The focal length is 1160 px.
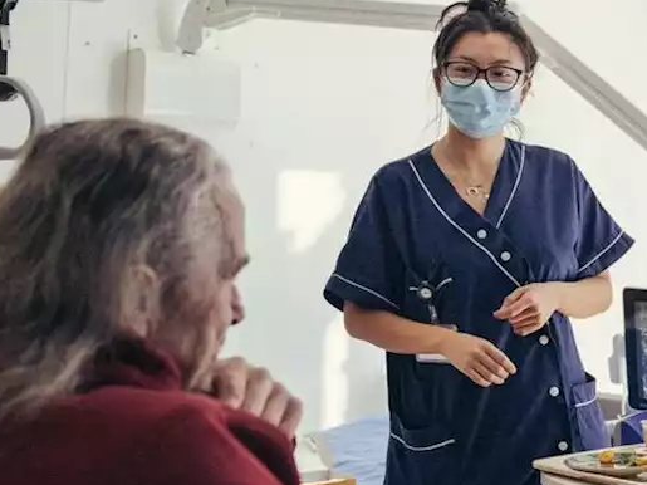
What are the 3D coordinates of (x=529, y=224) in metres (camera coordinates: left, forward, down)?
(-0.33, 1.85, -0.03)

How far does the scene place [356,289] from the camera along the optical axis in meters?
1.84

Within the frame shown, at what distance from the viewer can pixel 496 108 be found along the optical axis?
73.0 inches

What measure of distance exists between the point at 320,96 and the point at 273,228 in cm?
36

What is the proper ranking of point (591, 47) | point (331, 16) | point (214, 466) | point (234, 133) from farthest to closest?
point (591, 47), point (234, 133), point (331, 16), point (214, 466)

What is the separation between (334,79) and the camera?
2.95 metres

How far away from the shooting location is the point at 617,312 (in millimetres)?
3581

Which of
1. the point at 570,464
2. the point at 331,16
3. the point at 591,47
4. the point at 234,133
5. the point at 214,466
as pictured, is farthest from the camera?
the point at 591,47

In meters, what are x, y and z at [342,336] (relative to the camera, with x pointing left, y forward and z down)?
(-0.05, 2.93, 0.24)

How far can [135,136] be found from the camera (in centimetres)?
100

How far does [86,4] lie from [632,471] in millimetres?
1571

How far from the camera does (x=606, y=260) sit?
1.93m

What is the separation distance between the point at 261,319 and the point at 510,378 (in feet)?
3.54

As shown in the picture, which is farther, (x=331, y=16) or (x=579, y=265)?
(x=331, y=16)

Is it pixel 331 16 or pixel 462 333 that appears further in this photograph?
pixel 331 16

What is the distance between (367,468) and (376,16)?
0.93m

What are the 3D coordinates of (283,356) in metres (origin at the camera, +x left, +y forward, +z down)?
(0.10, 2.83, 0.28)

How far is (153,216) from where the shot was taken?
3.14 feet

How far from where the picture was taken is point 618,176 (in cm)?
361

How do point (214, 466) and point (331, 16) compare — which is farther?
point (331, 16)

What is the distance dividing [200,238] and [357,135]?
2041 mm

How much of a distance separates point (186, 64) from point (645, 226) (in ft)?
5.80

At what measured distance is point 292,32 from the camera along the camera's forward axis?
2.87m
